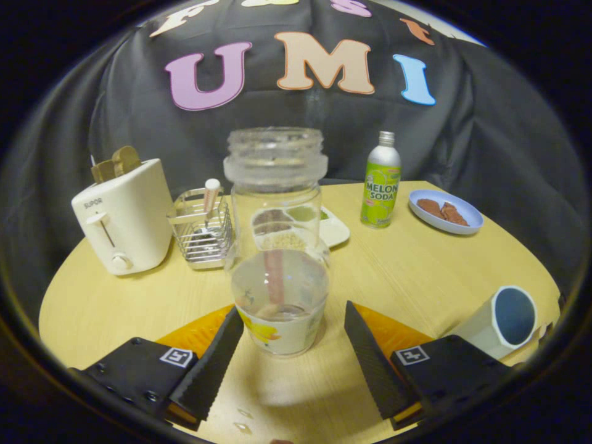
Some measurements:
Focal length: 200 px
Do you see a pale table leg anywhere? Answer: no
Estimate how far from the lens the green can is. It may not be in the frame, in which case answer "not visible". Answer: 30.8cm
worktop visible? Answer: yes
